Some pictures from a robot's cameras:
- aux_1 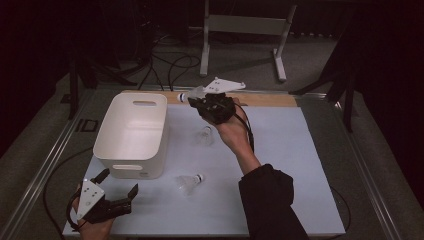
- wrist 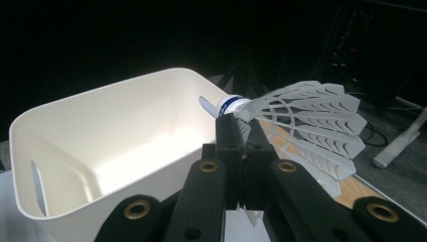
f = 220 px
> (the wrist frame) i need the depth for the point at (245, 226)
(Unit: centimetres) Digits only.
32.5
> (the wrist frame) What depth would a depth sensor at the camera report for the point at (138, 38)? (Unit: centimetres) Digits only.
115.6
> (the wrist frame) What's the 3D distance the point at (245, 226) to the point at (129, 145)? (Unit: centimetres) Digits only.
24.8
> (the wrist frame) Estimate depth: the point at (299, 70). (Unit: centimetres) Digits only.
137.9
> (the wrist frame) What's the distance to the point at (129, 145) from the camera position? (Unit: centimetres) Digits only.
41.0
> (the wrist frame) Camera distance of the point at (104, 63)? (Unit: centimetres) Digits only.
112.9
